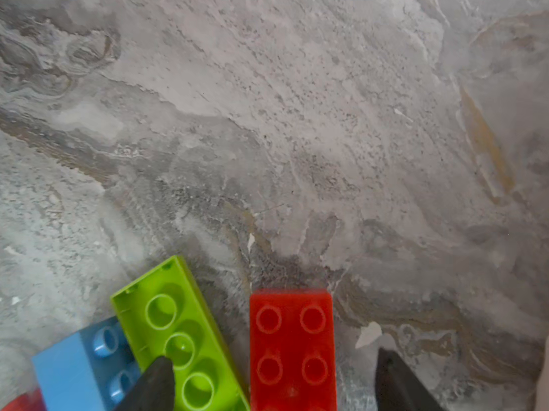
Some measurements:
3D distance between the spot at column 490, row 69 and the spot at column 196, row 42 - 14.2 centimetres.
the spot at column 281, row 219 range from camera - 15.3 centimetres.
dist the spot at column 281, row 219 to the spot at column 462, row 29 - 12.3 centimetres.
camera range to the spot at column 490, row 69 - 15.4 centimetres.
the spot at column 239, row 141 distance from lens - 15.7 centimetres.
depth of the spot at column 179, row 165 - 15.8 centimetres.
